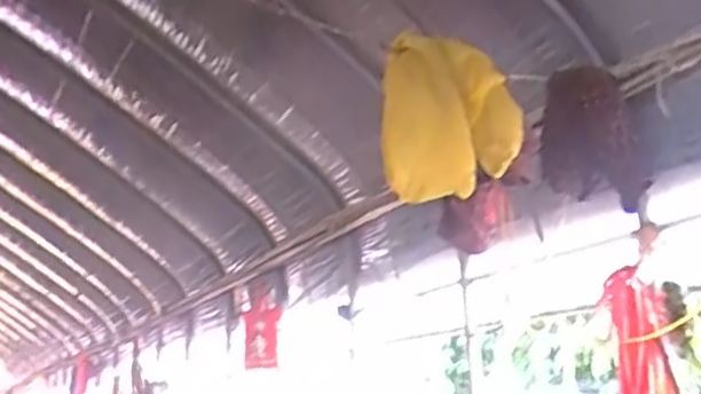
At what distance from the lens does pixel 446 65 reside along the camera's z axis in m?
1.538

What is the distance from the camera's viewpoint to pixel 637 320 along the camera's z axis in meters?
2.245

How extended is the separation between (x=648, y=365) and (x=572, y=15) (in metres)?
1.300

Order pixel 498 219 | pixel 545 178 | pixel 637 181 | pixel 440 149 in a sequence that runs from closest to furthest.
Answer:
pixel 440 149 < pixel 545 178 < pixel 637 181 < pixel 498 219

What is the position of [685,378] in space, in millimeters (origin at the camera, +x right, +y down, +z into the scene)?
(991, 537, 2209)

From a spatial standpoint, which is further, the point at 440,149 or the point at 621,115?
the point at 621,115

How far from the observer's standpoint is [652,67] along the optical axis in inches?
86.97

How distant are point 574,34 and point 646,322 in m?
1.096

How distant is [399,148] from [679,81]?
1202 millimetres

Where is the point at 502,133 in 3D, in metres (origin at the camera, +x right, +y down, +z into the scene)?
(0.312, -0.131, 1.537)

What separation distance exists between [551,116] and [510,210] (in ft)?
2.832

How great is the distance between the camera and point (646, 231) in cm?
235.8

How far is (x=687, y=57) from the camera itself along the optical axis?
7.200 feet

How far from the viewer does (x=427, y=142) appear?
135.2cm

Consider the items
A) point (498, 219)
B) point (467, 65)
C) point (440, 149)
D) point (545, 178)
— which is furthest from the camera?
point (498, 219)

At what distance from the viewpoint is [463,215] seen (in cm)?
172.2

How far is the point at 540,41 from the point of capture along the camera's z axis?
9.041 feet

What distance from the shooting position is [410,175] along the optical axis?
4.564ft

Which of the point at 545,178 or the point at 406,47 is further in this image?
the point at 545,178

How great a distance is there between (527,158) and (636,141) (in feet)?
1.099

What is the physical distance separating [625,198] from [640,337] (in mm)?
439

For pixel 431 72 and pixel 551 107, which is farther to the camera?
pixel 551 107

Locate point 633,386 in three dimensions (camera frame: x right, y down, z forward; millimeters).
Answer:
(819, 548, 2158)
